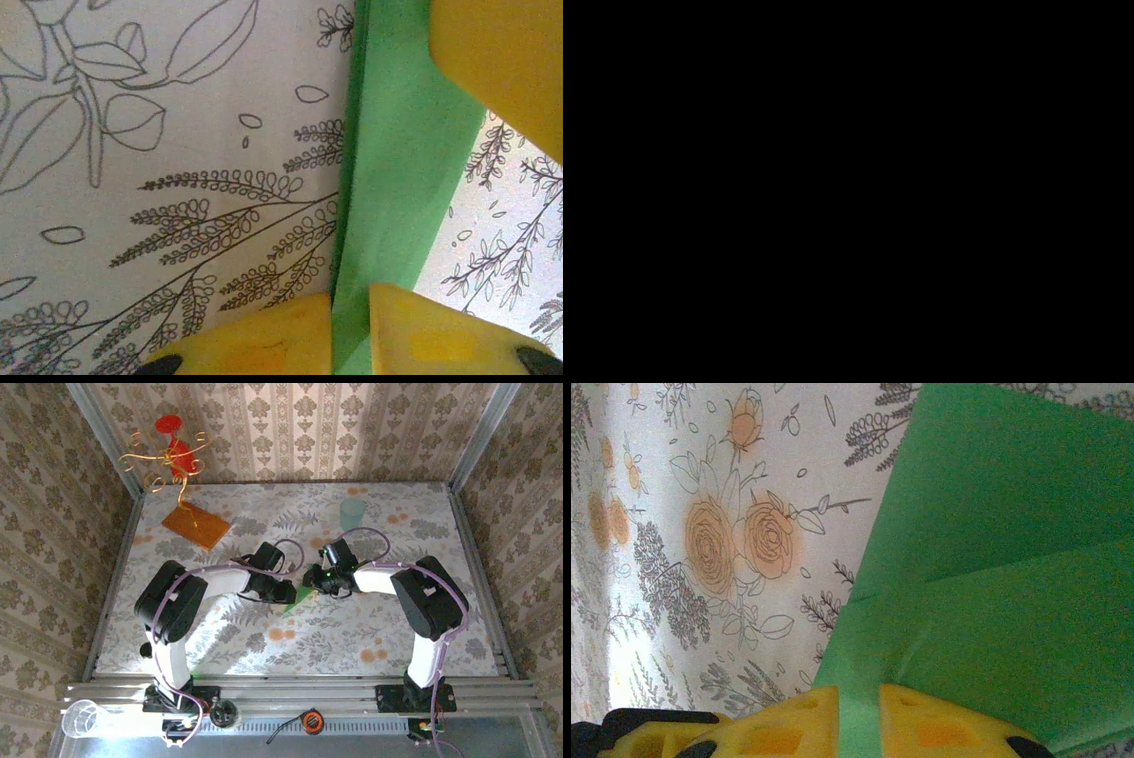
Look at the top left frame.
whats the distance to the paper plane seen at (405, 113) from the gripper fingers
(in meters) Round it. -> Close to 0.05 m.
